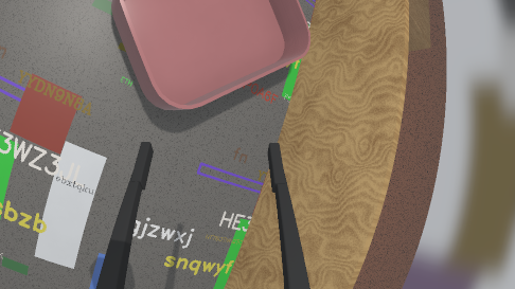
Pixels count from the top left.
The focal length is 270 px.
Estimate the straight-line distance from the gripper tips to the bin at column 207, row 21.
29.9 cm
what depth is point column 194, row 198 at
38.3 cm
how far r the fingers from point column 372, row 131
39.7 cm
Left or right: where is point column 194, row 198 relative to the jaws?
Left
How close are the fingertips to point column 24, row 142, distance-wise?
27.9 cm
